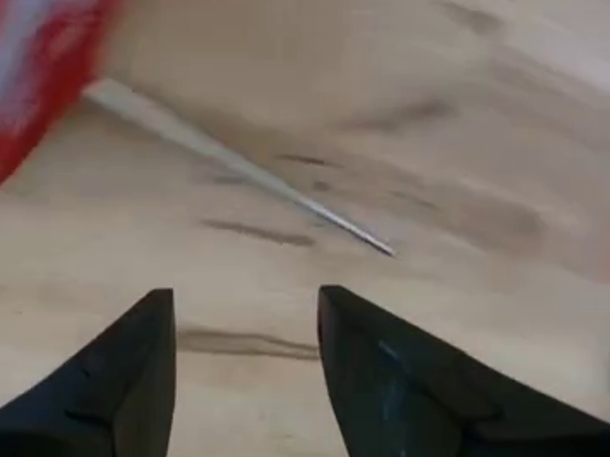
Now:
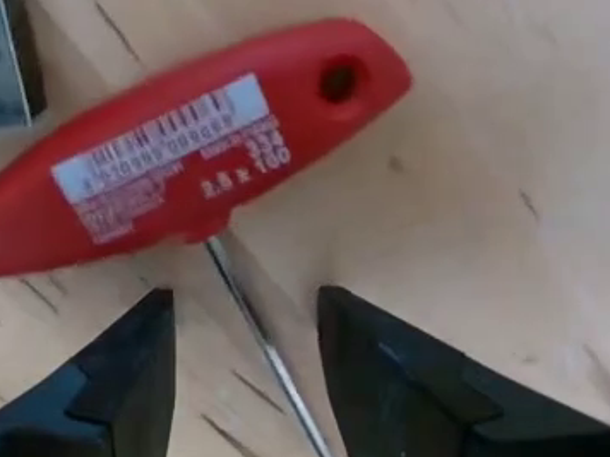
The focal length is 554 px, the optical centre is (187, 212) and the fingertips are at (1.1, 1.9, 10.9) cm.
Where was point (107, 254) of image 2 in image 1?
[35, 139]
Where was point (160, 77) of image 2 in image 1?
out of view
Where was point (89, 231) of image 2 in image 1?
[2, 134]
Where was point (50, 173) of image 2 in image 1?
out of view
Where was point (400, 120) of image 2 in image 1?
out of view
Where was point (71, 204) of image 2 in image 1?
out of view
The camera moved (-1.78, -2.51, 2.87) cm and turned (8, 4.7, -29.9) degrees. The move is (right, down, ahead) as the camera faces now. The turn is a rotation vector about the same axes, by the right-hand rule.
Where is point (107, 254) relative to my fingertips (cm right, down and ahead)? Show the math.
Match in image 1: (35, 139)
Lens distortion: small
Without the rotation = (35, 139) rotated by (-8, -4.7, 29.9) degrees = (28, 135)
Shift in y = 135 - 254 = -119 px
Pixels from centre = 135 - 212 = -77 px
Depth = (focal length * move down - pixels from centre * move ahead) / shift = (554 * (-2.51) - (-77) * 2.87) / (-119) = (-1390.54 - (-220.99)) / (-119) = -1169.55 / (-119) = 9.8 cm
Right of the camera = (x - centre x) * depth / focal length = (107 - 187) * 9.8 / 554 = -1.4 cm
Down from the camera = (y - centre y) * depth / focal length = (254 - 212) * 9.8 / 554 = 0.7 cm
From the fingertips = (right, down, depth) - fingertips = (-1.4, 0.7, 9.8) - (1.1, 1.9, 10.9) = (-2.5, -1.2, -1.1) cm
Is that point where the fingertips would close? maybe
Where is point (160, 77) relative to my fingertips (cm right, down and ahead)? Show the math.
Match in image 1: out of view, so can't triangulate
Depth ≈ 8.9 cm
Right of the camera = (x - centre x) * depth / focal length = (160 - 187) * 8.9 / 554 = -0.4 cm
Down from the camera = (y - centre y) * depth / focal length = (77 - 212) * 8.9 / 554 = -2.2 cm
From the fingertips = (right, down, depth) - fingertips = (-0.4, -2.2, 8.9) - (1.1, 1.9, 10.9) = (-1.5, -4.1, -2.0) cm
Is that point where the fingertips would close? no
